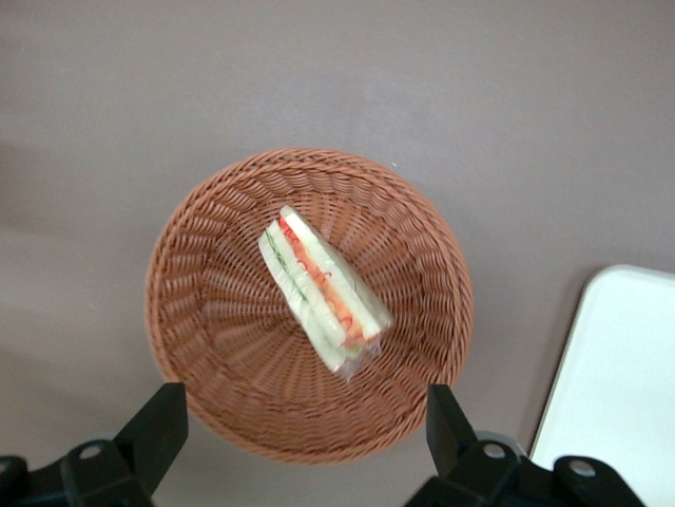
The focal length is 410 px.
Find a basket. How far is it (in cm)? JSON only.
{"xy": [211, 317], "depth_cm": 41.2}
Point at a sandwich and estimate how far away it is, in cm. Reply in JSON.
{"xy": [322, 290], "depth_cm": 31.4}
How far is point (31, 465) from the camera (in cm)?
46.0
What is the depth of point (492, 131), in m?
0.38
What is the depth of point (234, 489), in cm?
45.8
